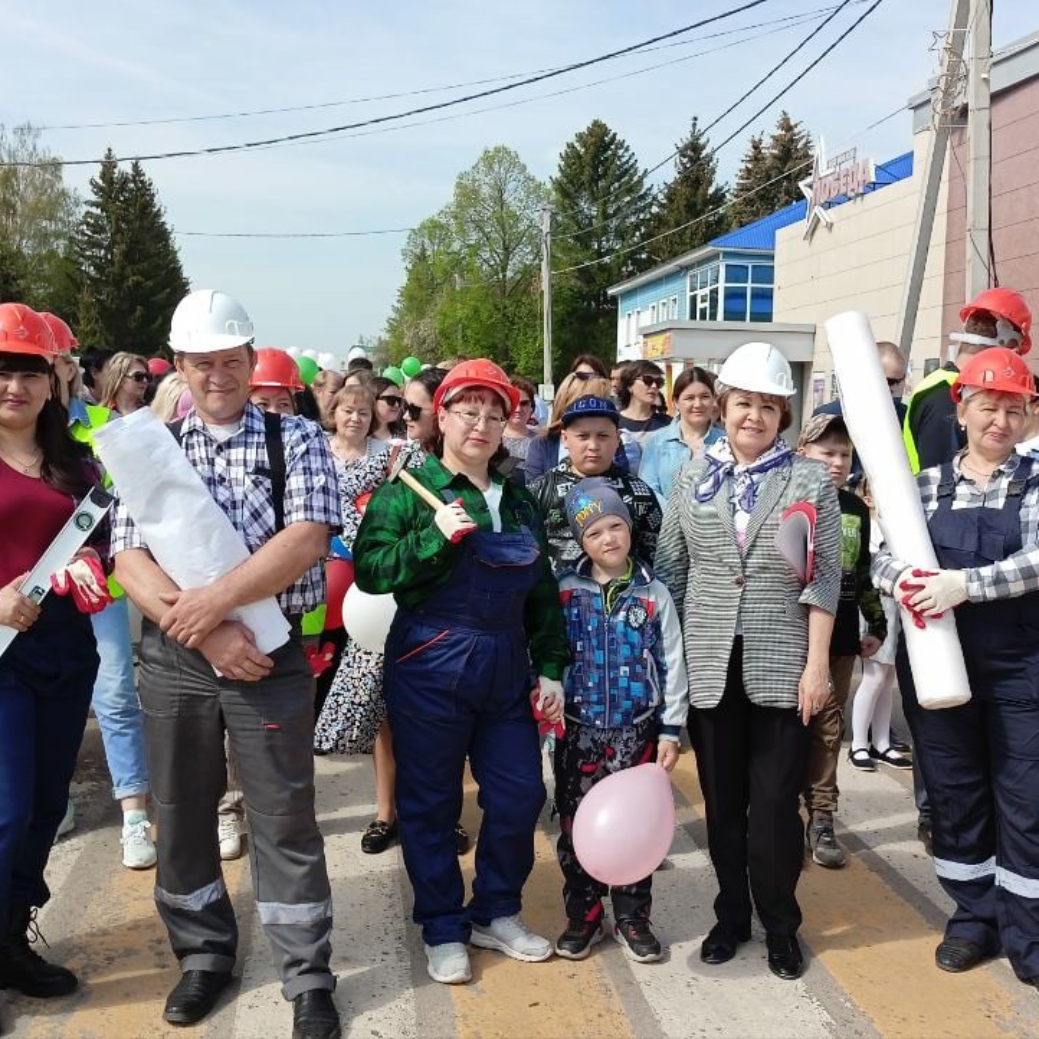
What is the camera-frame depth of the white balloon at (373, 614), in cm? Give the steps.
Edges: (387, 593), (372, 652)
Real size across the line of sight: about 23.1 cm
Size in pixels = sqrt((387 - 372)^2 + (652 - 593)^2) = 61 px
Focal length: about 1180 px
Depth = focal length * real size / size in pixels = 1180 * 23.1 / 61 = 446.9 cm
